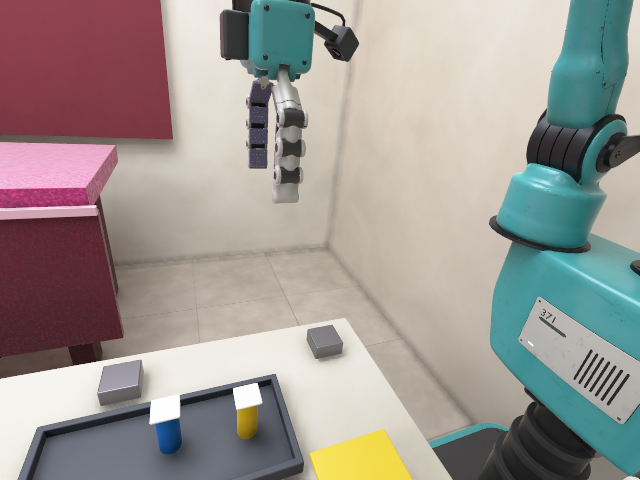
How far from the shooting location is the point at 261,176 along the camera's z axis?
217.4cm

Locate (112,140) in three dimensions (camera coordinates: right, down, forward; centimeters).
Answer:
(-111.5, -53.5, 179.1)

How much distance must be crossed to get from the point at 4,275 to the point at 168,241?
1075 mm

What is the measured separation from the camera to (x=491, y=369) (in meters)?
1.239

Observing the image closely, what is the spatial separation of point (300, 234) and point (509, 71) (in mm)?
1667

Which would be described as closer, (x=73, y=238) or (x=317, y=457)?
(x=317, y=457)

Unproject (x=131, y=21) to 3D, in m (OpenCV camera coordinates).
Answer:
(-0.877, -1.016, 1.550)

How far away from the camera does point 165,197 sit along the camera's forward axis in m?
2.018

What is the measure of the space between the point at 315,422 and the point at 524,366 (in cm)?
39.7

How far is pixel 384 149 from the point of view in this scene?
1.787 m

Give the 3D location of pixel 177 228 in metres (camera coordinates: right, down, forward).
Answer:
(-0.910, -0.073, 2.128)

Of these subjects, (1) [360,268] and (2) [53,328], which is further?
(1) [360,268]

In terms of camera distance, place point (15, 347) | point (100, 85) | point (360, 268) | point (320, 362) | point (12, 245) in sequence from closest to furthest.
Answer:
point (320, 362), point (12, 245), point (15, 347), point (100, 85), point (360, 268)

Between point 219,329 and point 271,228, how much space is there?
2.908ft

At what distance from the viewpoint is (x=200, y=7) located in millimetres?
1674

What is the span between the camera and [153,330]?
1.628 metres

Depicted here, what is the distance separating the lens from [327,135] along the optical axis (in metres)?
2.211

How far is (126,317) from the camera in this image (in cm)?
169.0

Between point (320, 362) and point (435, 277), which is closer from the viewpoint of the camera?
point (320, 362)

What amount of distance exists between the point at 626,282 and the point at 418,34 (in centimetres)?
138.0

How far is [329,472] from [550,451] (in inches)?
19.84

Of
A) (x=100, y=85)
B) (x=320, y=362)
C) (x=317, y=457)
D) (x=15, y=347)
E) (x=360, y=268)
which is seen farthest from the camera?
(x=360, y=268)

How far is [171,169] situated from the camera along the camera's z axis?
77.18 inches
